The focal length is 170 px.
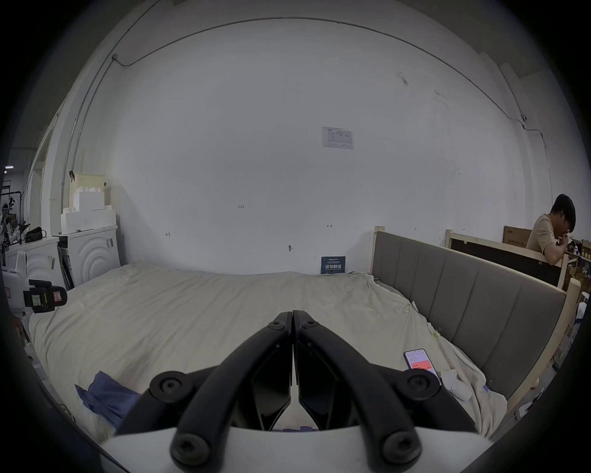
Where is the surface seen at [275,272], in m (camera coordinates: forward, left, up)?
(1.211, 0.146, -0.249)

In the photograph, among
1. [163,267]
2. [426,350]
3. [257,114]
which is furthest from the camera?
[163,267]

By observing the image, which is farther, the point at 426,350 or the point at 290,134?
the point at 290,134

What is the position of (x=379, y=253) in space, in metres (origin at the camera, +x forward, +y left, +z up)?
(1.012, -0.527, -0.101)

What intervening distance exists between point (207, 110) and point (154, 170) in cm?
65.5

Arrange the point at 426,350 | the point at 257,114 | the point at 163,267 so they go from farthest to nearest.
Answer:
the point at 163,267 → the point at 257,114 → the point at 426,350

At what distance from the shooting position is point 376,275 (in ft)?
3.329

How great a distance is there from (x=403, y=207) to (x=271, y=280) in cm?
110.7

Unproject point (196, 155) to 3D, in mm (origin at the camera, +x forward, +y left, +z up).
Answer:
(1070, 733, 601)

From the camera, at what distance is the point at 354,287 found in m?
0.907

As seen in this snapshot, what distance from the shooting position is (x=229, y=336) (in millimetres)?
517

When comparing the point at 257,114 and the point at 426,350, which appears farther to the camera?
the point at 257,114

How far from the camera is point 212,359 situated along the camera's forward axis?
0.398 metres

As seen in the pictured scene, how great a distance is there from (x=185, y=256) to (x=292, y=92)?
149.4 cm

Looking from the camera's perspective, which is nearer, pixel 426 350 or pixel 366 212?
pixel 426 350

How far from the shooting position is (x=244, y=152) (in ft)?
3.567

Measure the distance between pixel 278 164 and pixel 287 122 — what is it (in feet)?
1.081

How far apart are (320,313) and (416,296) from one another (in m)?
0.424

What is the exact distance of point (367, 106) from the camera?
1055 millimetres

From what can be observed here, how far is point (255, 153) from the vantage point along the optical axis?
109.2 cm

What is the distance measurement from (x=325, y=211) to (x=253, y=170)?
0.565 meters

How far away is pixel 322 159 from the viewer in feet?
3.659

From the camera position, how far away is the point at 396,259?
0.819m
